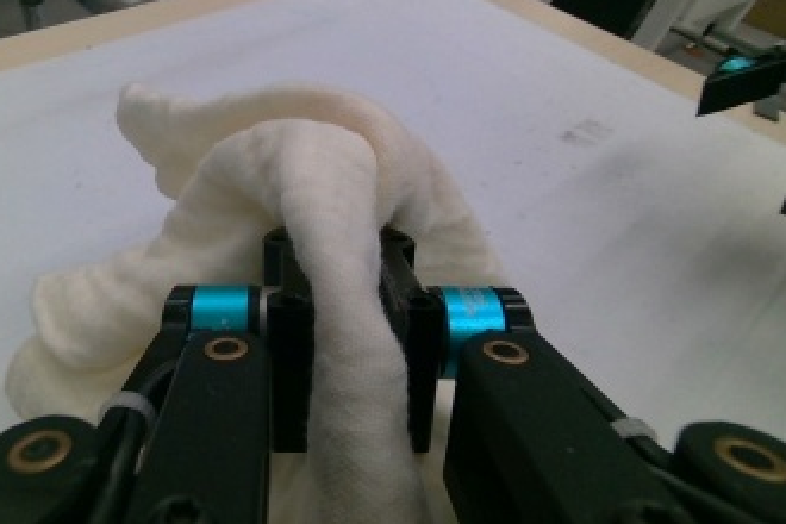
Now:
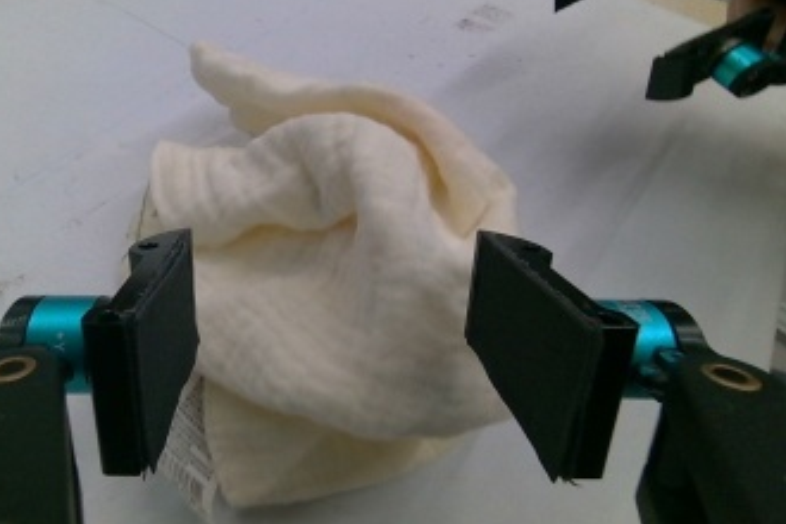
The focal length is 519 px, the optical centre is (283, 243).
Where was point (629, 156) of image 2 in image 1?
[728, 279]
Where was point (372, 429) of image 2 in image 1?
hidden
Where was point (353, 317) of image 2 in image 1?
hidden
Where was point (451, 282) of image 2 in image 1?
hidden
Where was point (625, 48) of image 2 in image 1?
[725, 173]
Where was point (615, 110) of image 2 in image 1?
[714, 233]
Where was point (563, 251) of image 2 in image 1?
[659, 362]
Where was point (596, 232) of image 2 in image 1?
[692, 348]
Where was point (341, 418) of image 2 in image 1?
hidden
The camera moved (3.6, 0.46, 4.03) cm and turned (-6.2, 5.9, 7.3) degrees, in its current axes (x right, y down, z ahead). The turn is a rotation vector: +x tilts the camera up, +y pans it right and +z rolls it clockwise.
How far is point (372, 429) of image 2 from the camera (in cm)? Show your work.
In image 1: hidden, so can't triangulate
Depth: about 12.0 cm
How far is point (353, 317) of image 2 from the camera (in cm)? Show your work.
In image 1: hidden, so can't triangulate
Depth: about 13.3 cm
